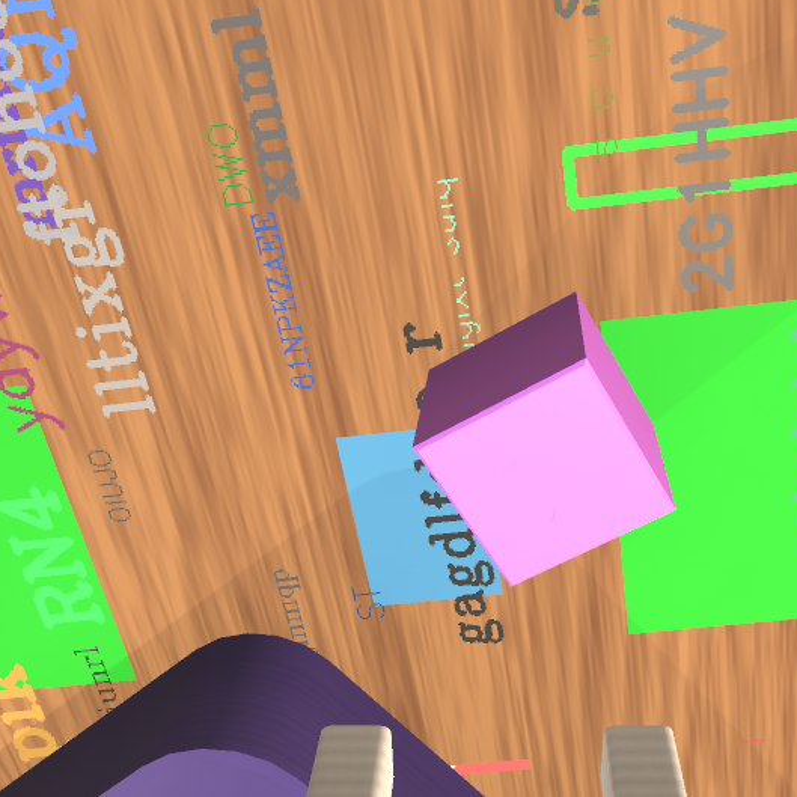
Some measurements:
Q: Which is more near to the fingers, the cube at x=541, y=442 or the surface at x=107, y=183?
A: The cube at x=541, y=442.
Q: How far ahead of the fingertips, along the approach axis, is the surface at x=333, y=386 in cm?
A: 12 cm.
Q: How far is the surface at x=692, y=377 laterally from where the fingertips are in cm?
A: Right by 5 cm.
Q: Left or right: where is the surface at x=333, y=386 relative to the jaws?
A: Left.
